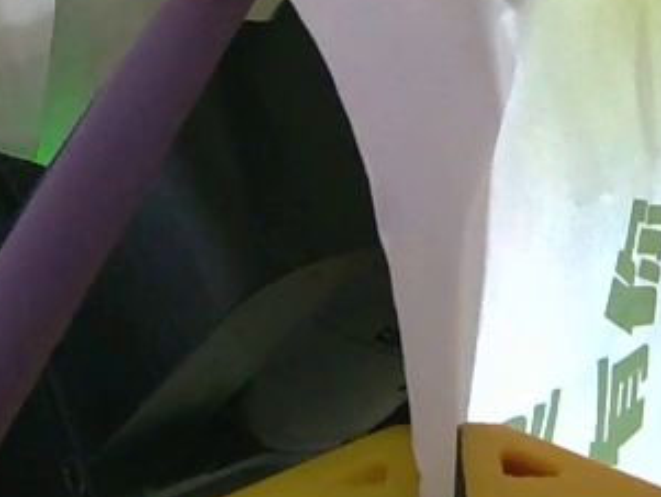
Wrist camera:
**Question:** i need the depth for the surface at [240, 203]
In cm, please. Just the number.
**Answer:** 10

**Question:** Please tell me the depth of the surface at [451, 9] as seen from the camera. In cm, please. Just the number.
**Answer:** 8

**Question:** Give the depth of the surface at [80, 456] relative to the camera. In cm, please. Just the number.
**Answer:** 13

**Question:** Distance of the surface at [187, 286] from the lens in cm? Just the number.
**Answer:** 10

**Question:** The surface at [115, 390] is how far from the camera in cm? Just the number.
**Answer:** 12

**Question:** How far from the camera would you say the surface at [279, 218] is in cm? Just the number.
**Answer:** 10

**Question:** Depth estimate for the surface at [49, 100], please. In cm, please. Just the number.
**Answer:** 17

